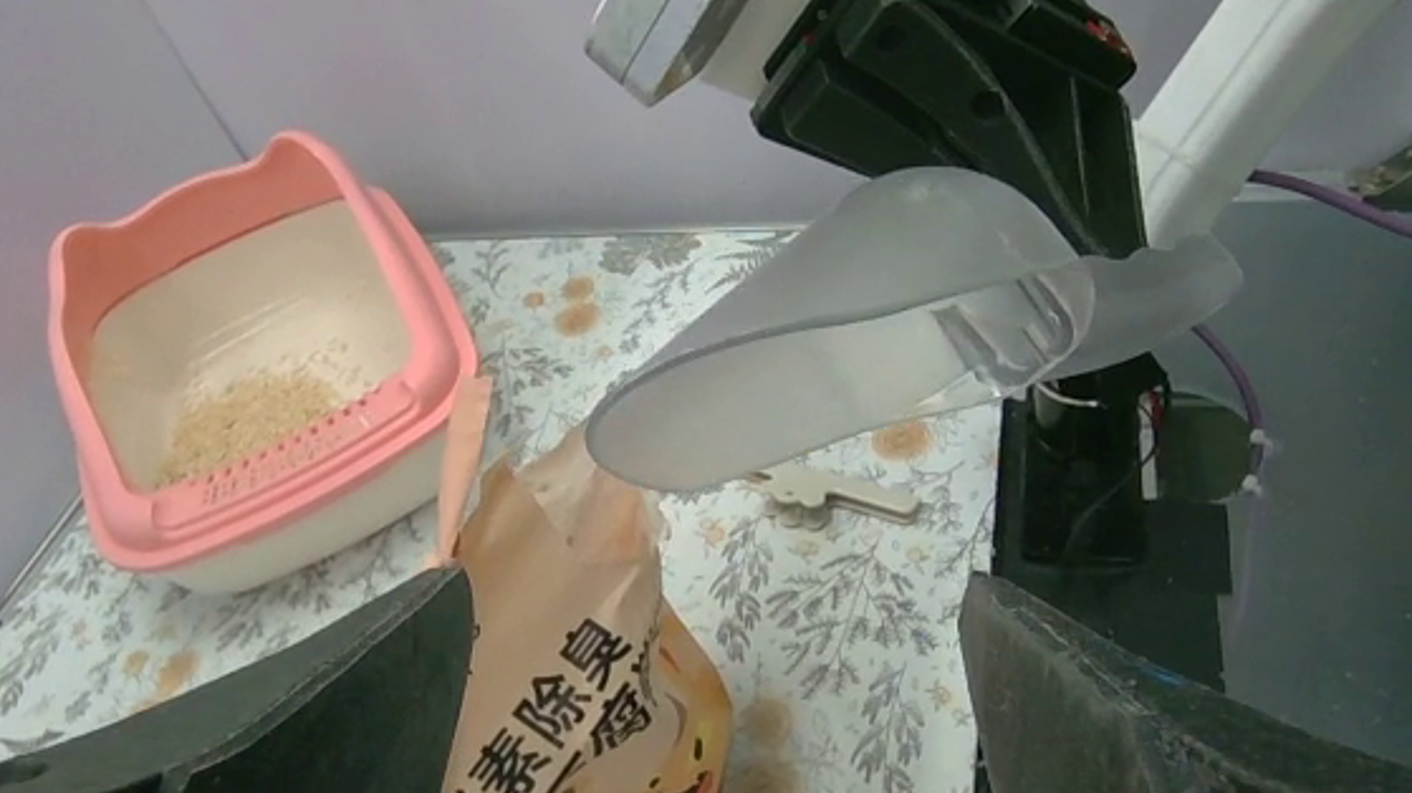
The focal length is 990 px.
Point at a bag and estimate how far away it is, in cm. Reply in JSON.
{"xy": [589, 746], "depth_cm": 37.0}
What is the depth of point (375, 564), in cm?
68.8
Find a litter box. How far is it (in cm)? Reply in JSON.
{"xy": [258, 337], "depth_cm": 87.5}
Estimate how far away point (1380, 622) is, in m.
0.52
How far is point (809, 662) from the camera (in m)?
0.57
